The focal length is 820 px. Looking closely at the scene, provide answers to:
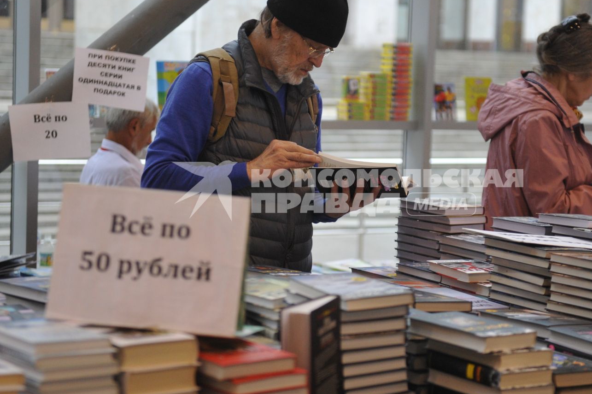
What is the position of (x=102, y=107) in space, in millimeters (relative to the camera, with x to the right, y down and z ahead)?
(-901, -418, 3877)

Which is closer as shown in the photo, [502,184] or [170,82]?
[502,184]

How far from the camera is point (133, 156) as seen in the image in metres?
3.73

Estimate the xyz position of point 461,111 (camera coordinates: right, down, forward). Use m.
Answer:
(0.96, -0.49, 4.68)

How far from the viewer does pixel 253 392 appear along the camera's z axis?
4.23 ft

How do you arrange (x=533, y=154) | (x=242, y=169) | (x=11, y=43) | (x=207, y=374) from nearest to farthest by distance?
(x=207, y=374) → (x=242, y=169) → (x=533, y=154) → (x=11, y=43)

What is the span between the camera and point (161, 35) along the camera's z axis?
2.72 meters

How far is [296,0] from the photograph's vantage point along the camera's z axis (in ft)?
7.43

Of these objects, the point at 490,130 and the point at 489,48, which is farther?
the point at 489,48

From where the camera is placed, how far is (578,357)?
68.1 inches

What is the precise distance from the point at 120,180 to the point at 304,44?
157 centimetres

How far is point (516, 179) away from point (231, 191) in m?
1.03

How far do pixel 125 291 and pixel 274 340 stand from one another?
0.29 meters

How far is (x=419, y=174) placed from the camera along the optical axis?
4369 mm

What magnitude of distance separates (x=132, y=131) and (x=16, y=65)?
0.56m

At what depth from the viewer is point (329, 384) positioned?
145 centimetres

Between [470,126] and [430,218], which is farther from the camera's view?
[470,126]

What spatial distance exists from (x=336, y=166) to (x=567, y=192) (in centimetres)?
94

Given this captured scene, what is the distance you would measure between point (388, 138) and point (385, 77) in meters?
3.49

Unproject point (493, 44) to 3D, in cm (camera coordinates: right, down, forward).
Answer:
(189, -146, 771)

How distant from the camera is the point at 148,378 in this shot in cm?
127

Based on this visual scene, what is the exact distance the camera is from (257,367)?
1.30 metres

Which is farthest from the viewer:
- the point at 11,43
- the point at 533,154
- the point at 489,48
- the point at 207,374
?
the point at 489,48
